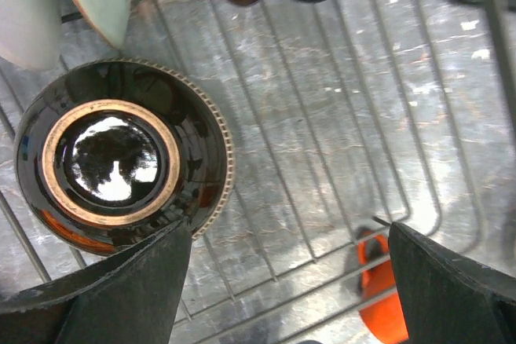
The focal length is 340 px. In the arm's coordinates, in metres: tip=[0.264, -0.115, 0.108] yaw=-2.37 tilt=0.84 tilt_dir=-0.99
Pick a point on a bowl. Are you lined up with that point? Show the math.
Bowl: at (123, 157)
Spot straight below the gripper: (263, 207)
Gap right in the image: about -0.075 m
Gap up in the image: about 0.033 m
Image right, in the arm's axes = (cos(yaw), sin(yaw)) = (cos(-2.37), sin(-2.37)) = (-0.717, -0.697)
Image up, in the arm's axes = (-sin(yaw), cos(yaw)) = (0.697, -0.717)
Move = gap right * image right + gap up * image up = -0.075 * (-0.717, -0.697) + 0.033 * (0.697, -0.717) = (0.077, 0.029) m
New position = tip + move = (0.264, -0.115) + (0.077, 0.029) = (0.341, -0.086) m
Length of the move = sqrt(0.077^2 + 0.029^2) = 0.082 m
Lined up (within 0.02 m)? 0.082 >= 0.02, so no
